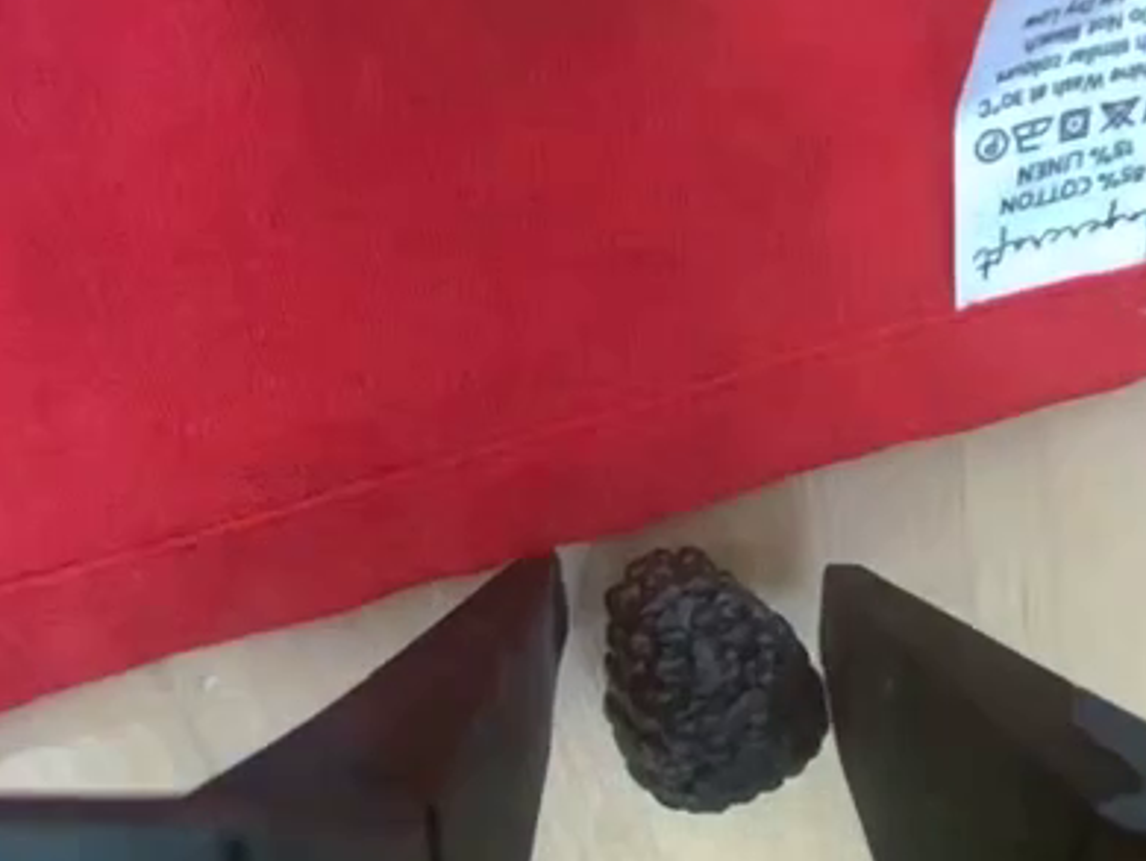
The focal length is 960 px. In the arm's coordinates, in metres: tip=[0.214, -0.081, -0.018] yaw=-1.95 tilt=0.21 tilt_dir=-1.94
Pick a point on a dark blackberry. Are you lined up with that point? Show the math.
Dark blackberry: pixel (703, 677)
Where the gripper would land: (684, 637)
Offset right in the image ≈ -0.001 m
Offset up in the image ≈ 0.004 m
Image right, in the arm's axes = (cos(yaw), sin(yaw)) = (cos(-1.95), sin(-1.95)) = (-0.370, -0.929)
Image up, in the arm's axes = (-sin(yaw), cos(yaw)) = (0.929, -0.370)
Move = offset right × image right + offset up × image up = -0.001 × (-0.370, -0.929) + 0.004 × (0.929, -0.370) = (0.004, -0.001) m
New position = tip + move = (0.214, -0.081) + (0.004, -0.001) = (0.218, -0.082) m
Length of the move = √(0.004² + (-0.001)²) = 0.004 m
Lined up (within 0.02 m)? 0.004 < 0.02, so yes
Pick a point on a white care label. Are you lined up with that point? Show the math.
White care label: pixel (1079, 124)
Where the gripper would land: (684, 637)
Offset right in the image ≈ 0.037 m
Offset up in the image ≈ 0.056 m
Image right, in the arm's axes = (cos(yaw), sin(yaw)) = (cos(-1.95), sin(-1.95)) = (-0.370, -0.929)
Image up, in the arm's axes = (-sin(yaw), cos(yaw)) = (0.929, -0.370)
Move = offset right × image right + offset up × image up = 0.037 × (-0.370, -0.929) + 0.056 × (0.929, -0.370) = (0.038, -0.055) m
New position = tip + move = (0.214, -0.081) + (0.038, -0.055) = (0.252, -0.136) m
Length of the move = √(0.038² + (-0.055)²) = 0.067 m
Lined up (within 0.02 m)? 0.067 ≥ 0.02, so no
